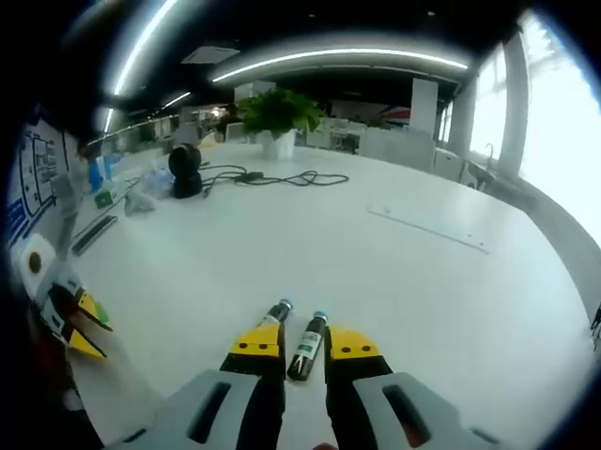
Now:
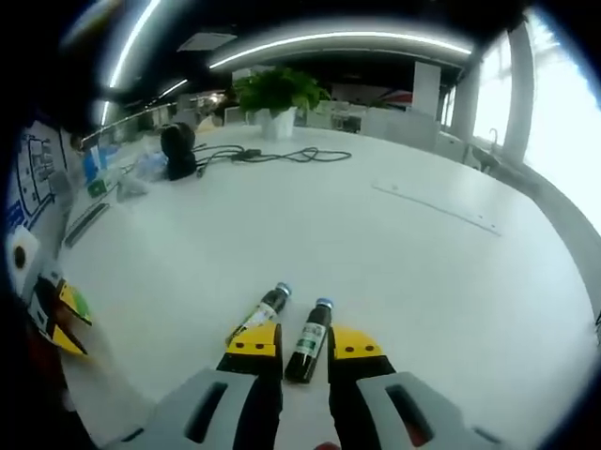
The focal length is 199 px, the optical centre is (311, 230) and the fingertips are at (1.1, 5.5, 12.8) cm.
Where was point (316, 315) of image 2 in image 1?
[314, 325]
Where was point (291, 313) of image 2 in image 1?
[292, 324]
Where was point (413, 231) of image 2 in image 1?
[403, 252]
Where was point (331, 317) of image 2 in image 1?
[326, 327]
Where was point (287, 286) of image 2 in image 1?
[289, 301]
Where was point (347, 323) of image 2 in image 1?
[344, 325]
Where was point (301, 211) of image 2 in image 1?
[301, 234]
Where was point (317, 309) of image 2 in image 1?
[315, 321]
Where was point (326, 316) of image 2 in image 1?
[321, 326]
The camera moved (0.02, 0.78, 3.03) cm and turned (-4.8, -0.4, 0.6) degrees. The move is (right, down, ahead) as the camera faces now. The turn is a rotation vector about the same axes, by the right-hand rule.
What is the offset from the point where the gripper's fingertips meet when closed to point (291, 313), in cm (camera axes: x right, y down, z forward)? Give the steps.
Match in image 1: (292, 324)
Lens distortion: small
Without the rotation = (292, 324) rotated by (4.8, 0.4, -0.6) degrees = (295, 304)
Parallax in y = 304 − 313 = -9 px, too small to triangulate
Estimated depth ≈ 15.4 cm
Right of the camera ≈ -1.6 cm
Down from the camera ≈ 6.9 cm
Offset = (right, down, depth) − fingertips = (-1.6, 6.9, 15.4) − (1.1, 5.5, 12.8) = (-2.7, 1.4, 2.6) cm
Would the fingertips close on that exact spot? no
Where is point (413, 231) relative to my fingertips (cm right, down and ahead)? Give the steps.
Match in image 1: (403, 252)
Lens distortion: small
Without the rotation = (403, 252) rotated by (4.8, 0.4, -0.6) degrees = (404, 234)
Parallax in x = 404 − 413 = -9 px, too small to triangulate
Estimated depth ≈ 25.2 cm
Right of the camera ≈ 14.3 cm
Down from the camera ≈ 0.1 cm
Offset = (right, down, depth) − fingertips = (14.3, 0.1, 25.2) − (1.1, 5.5, 12.8) = (13.2, -5.4, 12.4) cm
Would the fingertips close on that exact spot? no
